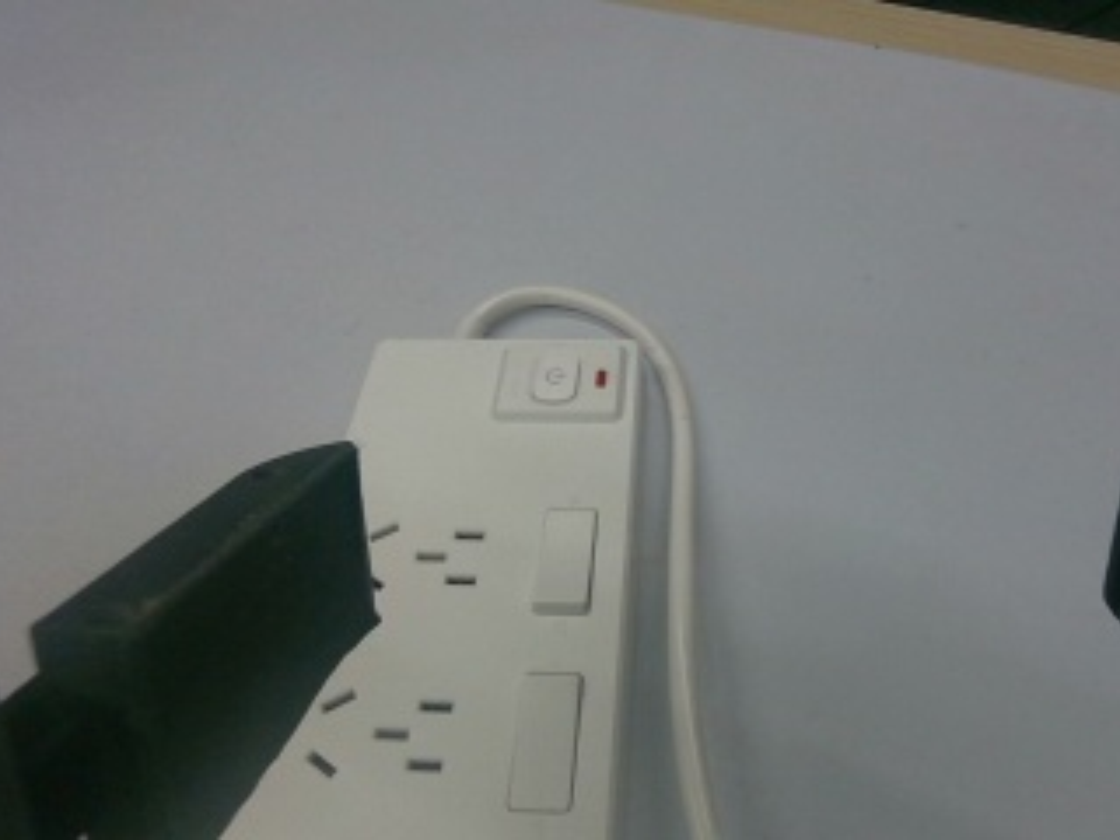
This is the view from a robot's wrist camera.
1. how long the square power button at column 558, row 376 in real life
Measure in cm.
Around 3.7 centimeters.
